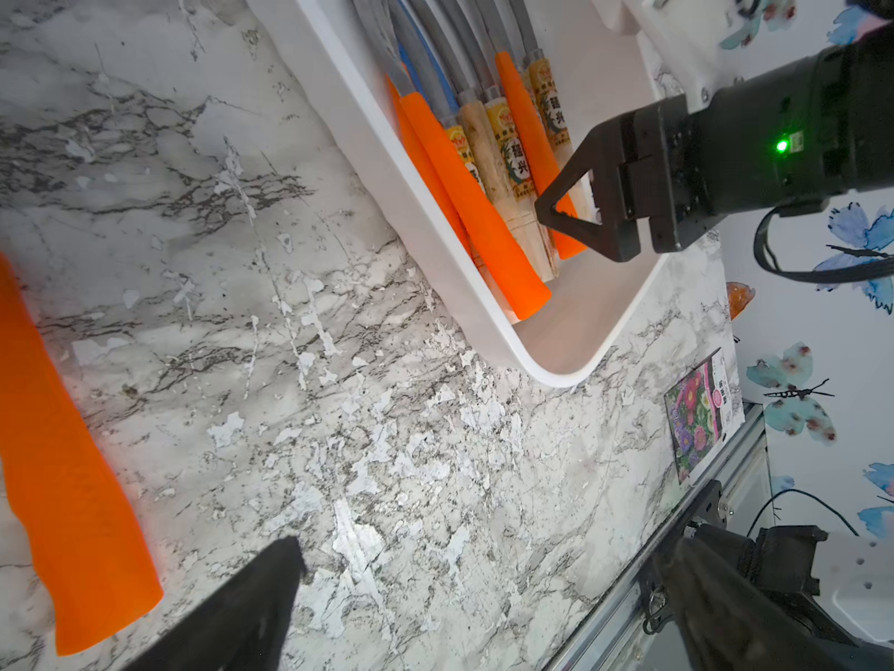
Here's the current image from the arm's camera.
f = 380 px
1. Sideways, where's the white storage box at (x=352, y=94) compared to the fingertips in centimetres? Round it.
left by 5 cm
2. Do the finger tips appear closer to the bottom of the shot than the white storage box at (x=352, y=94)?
yes
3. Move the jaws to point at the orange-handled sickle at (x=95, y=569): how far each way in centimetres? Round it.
left by 15 cm, down by 5 cm
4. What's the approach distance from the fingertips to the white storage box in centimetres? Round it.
12 cm
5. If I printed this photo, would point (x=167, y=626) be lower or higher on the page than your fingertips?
lower
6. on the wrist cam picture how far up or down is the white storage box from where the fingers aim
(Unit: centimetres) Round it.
up by 10 cm
